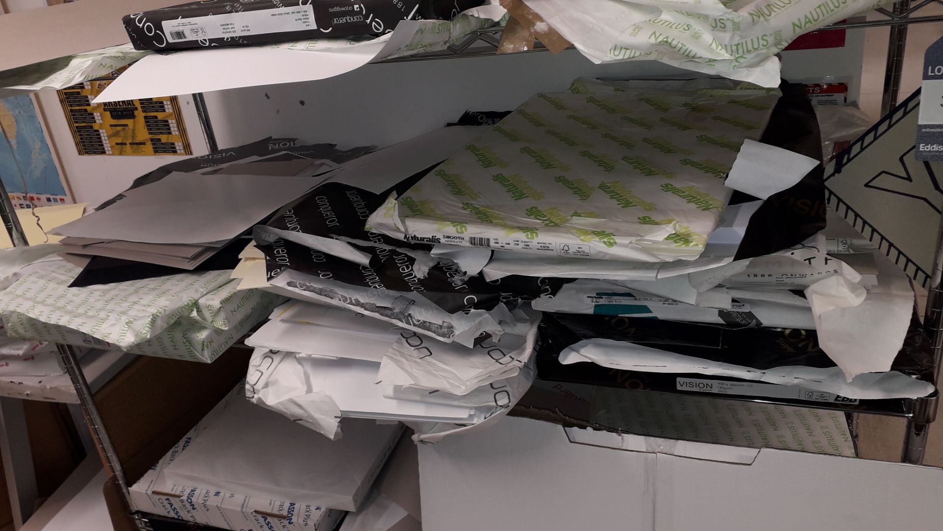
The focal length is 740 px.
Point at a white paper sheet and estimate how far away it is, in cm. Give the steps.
Pixel: (284, 60)
Endpoints: (94, 102), (502, 14)
Size in pixels = sqrt((502 - 94)**2 + (102 - 14)**2) = 417 px
Physical size ~ 43.5 cm
Depth = focal length * physical size / size in pixels = 740 * 43.5 / 417 = 77.2 cm
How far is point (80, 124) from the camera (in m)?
1.658
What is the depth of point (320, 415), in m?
0.884
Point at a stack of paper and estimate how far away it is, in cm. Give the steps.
Pixel: (193, 210)
Endpoints: (71, 261), (363, 147)
Size in pixels = sqrt((363 - 71)**2 + (261 - 147)**2) = 313 px
Physical size ~ 48.3 cm
Depth = focal length * physical size / size in pixels = 740 * 48.3 / 313 = 114.2 cm
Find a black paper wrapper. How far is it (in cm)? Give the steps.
Pixel: (709, 349)
Endpoints: (540, 346), (930, 366)
Size in pixels = sqrt((930 - 540)**2 + (366 - 346)**2) = 391 px
Physical size ~ 45.9 cm
Depth = focal length * physical size / size in pixels = 740 * 45.9 / 391 = 86.9 cm
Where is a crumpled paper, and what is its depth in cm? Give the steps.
Pixel: (718, 368)
Endpoints: (562, 351), (930, 391)
Size in pixels = sqrt((930 - 562)**2 + (391 - 351)**2) = 370 px
Physical size ~ 41.3 cm
Depth = focal length * physical size / size in pixels = 740 * 41.3 / 370 = 82.6 cm
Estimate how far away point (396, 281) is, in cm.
89.2
